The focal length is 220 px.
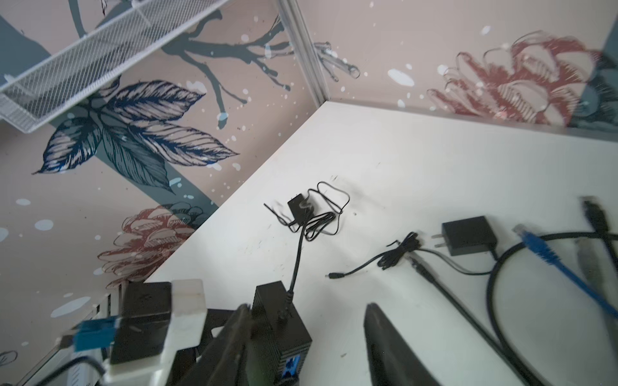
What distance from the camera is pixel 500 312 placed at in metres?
0.23

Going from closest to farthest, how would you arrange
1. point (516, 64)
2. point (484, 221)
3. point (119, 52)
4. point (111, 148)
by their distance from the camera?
point (484, 221), point (516, 64), point (119, 52), point (111, 148)

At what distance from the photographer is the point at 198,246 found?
0.51 m

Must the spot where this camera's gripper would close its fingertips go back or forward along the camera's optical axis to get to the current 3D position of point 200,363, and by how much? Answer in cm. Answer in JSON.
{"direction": "back", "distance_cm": 3.1}

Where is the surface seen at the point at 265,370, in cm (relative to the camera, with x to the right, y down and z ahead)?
(-3.6, 14.5, 18.6)

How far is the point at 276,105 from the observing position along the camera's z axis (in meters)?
0.65

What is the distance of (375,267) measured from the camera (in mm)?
313

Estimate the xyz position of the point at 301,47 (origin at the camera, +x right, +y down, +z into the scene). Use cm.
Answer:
(-1.9, -37.5, 60.8)

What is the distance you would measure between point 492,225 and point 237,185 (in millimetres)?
589

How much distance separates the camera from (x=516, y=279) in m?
0.24

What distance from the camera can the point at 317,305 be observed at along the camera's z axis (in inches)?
12.37

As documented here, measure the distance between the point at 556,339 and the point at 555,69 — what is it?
338 millimetres

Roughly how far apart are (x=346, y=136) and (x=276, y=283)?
0.39 m

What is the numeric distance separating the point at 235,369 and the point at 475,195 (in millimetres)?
363

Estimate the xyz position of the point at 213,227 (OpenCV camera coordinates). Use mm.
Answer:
(-229, 85, 525)

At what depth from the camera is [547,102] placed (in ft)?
1.12

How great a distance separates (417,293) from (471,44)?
0.39m

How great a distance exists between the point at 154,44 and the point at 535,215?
2.092 feet

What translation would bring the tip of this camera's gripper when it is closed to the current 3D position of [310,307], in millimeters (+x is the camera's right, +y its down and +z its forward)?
(4, 111, 223)

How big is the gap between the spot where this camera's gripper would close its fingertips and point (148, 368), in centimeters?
11.0

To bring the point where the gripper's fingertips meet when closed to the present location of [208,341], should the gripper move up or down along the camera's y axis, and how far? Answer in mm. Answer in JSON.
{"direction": "down", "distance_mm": 85}

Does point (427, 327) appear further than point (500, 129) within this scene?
No

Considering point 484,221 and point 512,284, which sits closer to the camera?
point 512,284

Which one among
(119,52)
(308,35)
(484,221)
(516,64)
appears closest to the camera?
(484,221)

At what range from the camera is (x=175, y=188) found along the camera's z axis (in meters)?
0.55

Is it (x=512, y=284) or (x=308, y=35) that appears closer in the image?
(x=512, y=284)

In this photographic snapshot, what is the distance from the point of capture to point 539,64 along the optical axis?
32.1cm
